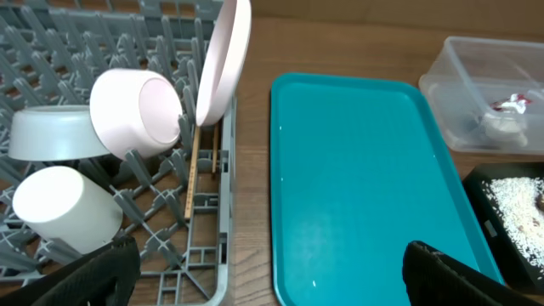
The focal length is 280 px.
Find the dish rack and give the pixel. (223,276)
